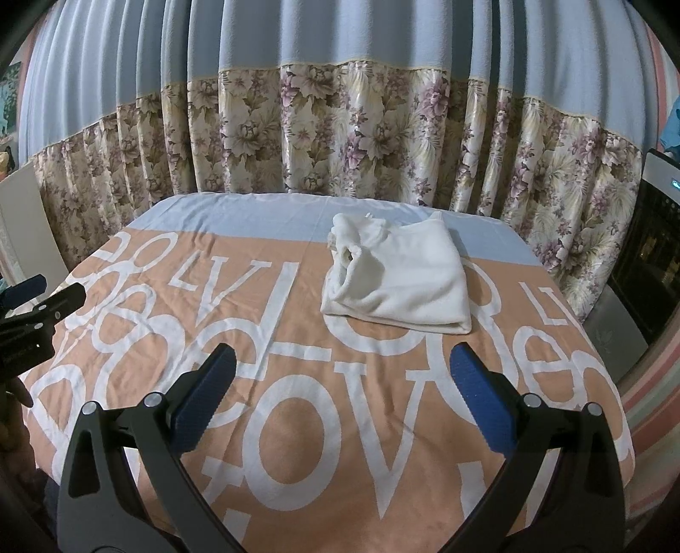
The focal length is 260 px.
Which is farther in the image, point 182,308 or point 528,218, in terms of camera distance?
point 528,218

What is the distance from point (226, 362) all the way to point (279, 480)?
0.496 feet

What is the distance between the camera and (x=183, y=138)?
2.497ft

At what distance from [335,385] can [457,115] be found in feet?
2.64

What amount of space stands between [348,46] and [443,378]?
2.790 ft

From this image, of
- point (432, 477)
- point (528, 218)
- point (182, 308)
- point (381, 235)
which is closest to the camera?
point (432, 477)

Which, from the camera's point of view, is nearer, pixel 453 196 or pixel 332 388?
pixel 332 388

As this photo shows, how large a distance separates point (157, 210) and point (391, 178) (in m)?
0.74

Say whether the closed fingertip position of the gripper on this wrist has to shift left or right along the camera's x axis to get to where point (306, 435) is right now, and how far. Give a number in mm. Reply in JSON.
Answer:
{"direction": "left", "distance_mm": 32}

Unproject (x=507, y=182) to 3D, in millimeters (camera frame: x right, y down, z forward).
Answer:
(547, -291, 696)

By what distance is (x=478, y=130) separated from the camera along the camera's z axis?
60.9cm

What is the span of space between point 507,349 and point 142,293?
0.55 meters

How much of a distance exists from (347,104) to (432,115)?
0.826 feet

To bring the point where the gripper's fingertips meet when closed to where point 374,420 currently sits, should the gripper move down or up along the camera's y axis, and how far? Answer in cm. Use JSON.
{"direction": "down", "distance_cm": 10.2}

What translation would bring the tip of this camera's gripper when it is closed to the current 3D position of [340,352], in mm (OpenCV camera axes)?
(-1, 51, 151)

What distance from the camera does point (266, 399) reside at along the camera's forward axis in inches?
8.91

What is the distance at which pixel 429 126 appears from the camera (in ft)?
2.08

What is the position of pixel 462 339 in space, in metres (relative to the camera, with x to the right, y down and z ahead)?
(0.155, 0.085, 0.301)

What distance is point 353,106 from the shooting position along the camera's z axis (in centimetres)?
64.2

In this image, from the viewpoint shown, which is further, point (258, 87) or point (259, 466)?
point (258, 87)

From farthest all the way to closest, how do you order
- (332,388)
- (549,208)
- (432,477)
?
1. (549,208)
2. (332,388)
3. (432,477)

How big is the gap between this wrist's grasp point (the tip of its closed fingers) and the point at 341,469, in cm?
13.9

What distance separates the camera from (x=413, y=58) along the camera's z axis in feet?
1.89

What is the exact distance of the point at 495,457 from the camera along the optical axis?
0.17 meters

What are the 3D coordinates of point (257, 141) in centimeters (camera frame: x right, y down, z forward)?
(-29.2, -45.8, 81.0)

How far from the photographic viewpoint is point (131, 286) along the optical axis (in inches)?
13.72

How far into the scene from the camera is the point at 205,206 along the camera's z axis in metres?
0.61
